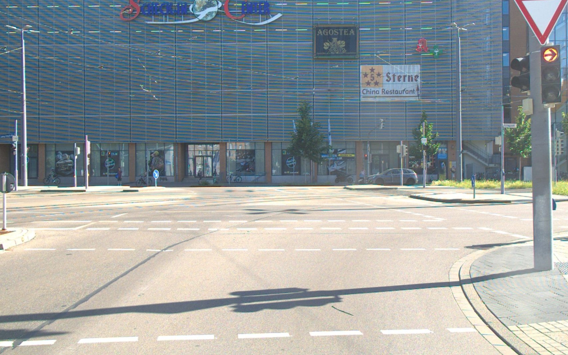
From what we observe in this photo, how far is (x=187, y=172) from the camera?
65782 mm

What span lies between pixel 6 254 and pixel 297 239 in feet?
17.8

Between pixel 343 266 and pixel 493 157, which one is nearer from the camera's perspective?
pixel 343 266

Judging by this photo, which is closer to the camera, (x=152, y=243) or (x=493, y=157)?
(x=152, y=243)

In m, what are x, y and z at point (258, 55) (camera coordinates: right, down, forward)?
(-2.99, -13.55, 62.52)

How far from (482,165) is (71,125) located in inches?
1929

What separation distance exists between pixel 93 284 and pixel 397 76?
58310mm

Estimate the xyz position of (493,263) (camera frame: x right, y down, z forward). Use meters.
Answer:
(3.40, 1.33, 8.66)

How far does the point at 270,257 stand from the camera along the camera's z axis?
9.19 metres

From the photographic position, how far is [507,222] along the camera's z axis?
49.6 ft

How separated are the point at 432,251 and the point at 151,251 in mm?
5181

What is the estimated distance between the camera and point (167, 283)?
713cm

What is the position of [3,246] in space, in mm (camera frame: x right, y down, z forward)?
(-4960, 1159, 9646)

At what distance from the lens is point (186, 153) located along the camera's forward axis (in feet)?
216

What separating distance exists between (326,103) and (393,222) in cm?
4860

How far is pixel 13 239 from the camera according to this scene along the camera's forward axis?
10185 mm

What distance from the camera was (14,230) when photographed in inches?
457

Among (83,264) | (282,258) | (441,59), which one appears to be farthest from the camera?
(441,59)

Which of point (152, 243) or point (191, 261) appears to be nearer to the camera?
point (191, 261)

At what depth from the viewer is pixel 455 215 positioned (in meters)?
16.6

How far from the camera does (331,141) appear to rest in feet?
207

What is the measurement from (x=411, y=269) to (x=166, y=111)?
5761cm

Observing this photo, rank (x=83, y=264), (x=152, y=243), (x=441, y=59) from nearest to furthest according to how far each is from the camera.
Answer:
(x=83, y=264), (x=152, y=243), (x=441, y=59)
